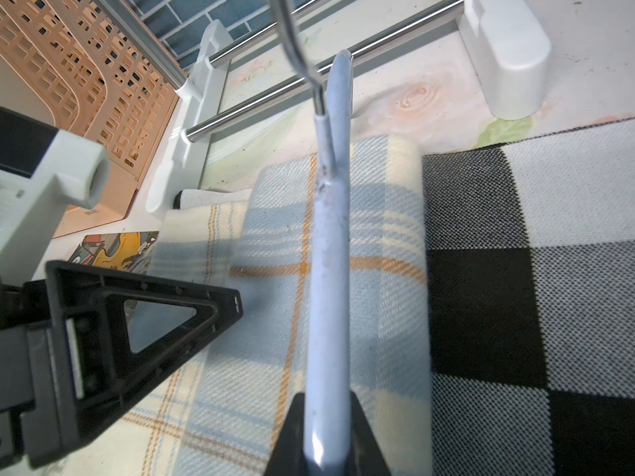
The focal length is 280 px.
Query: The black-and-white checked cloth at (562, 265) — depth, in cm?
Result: 16.2 cm
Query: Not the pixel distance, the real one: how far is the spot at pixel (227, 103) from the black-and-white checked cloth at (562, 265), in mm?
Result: 456 mm
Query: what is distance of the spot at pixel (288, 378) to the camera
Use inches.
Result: 6.9 in
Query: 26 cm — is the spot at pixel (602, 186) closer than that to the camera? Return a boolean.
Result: true
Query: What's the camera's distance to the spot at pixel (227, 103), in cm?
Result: 44.7 cm
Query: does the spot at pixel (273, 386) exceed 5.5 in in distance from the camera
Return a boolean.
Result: true
